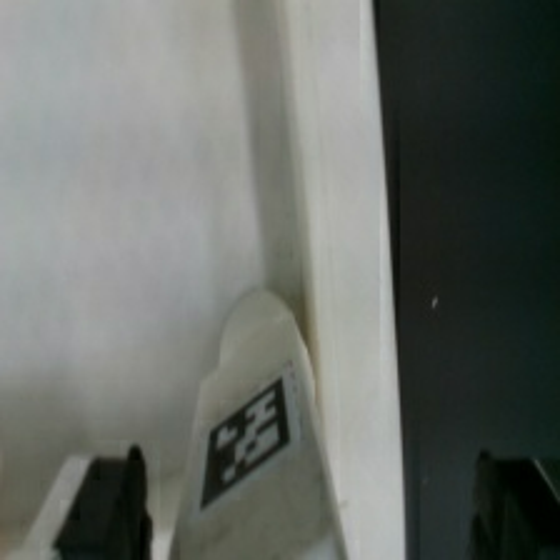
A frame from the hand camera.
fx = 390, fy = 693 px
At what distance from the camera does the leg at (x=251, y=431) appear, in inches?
around 3.6 inches
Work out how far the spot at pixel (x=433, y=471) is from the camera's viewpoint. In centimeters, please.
around 17.3 centimeters
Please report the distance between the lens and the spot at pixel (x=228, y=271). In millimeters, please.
around 153 millimeters
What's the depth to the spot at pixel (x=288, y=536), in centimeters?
around 6.9 centimeters
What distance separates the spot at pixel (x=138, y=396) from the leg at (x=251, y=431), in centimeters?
around 7.8 centimeters
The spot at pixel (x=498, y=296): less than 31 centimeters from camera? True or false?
true
